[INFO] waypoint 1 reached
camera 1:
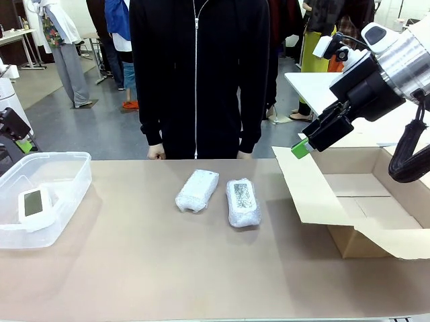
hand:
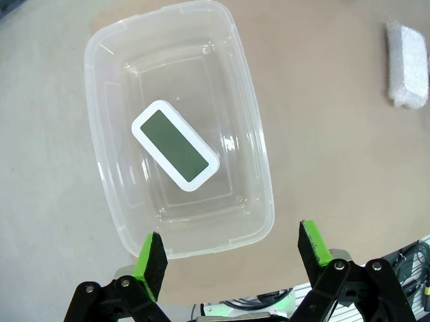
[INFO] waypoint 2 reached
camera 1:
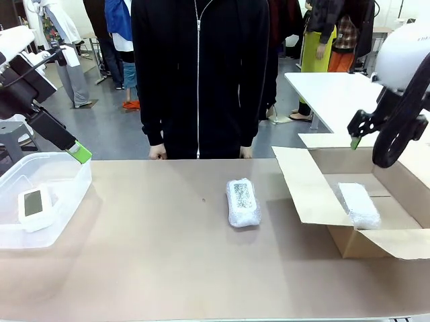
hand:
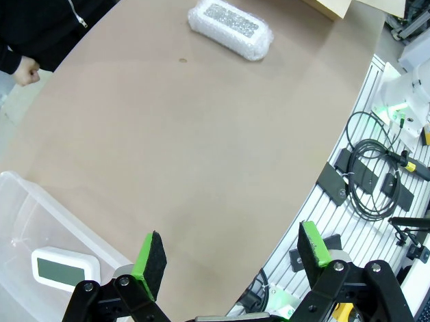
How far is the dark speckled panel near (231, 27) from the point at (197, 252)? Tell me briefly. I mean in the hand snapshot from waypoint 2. Around 0.434 meters.
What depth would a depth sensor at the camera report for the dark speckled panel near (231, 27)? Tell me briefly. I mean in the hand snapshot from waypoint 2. The camera is 0.436 meters from the dark speckled panel near (231, 27).
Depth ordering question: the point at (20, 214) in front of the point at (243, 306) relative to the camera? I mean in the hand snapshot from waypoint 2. Yes.
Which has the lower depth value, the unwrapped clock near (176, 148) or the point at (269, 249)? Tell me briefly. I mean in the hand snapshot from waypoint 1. I'd say the unwrapped clock near (176, 148).
